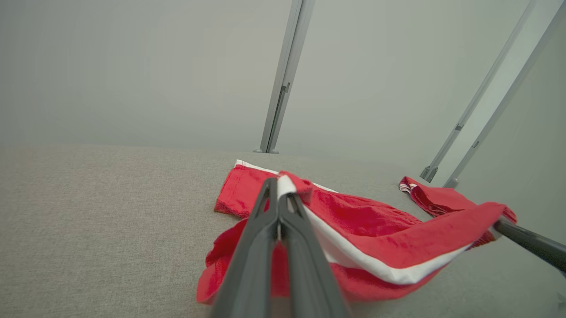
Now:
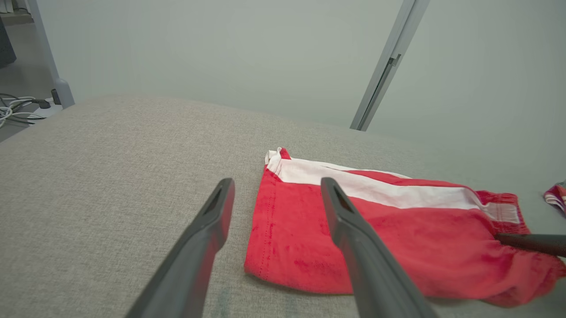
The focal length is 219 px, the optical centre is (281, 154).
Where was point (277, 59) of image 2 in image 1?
[178, 92]
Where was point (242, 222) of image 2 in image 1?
[135, 267]
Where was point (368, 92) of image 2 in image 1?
[269, 114]
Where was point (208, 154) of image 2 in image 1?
[99, 207]
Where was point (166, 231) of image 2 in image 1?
[58, 293]
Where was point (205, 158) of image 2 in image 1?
[96, 211]
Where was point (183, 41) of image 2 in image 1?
[69, 80]
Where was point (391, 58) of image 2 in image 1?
[282, 86]
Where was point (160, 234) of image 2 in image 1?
[52, 297]
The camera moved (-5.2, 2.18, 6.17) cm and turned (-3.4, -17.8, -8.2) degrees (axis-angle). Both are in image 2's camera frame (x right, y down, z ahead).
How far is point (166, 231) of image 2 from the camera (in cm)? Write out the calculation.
Same point in image 1: (58, 293)
Lens distortion: too large to triangulate
Depth ≈ 18.0 cm
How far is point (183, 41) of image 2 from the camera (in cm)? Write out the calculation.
Same point in image 1: (69, 80)
Lens distortion: too large to triangulate
Depth ≈ 58.1 cm
